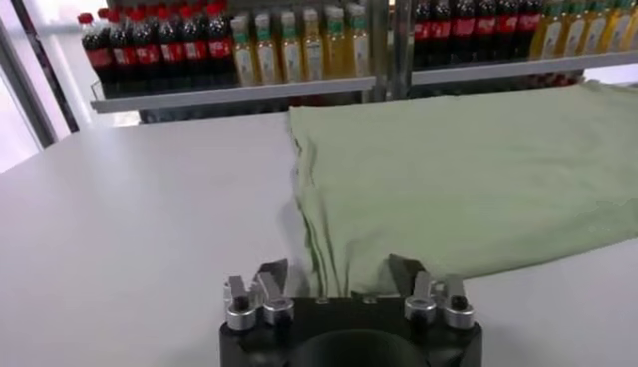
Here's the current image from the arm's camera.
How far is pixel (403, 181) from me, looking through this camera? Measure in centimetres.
33.6
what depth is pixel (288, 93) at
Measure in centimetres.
102.3
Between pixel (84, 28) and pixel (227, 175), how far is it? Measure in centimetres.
92.3
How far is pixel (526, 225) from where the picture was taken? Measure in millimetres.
265
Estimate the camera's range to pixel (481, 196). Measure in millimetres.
303
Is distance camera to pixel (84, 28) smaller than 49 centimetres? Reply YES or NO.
NO.
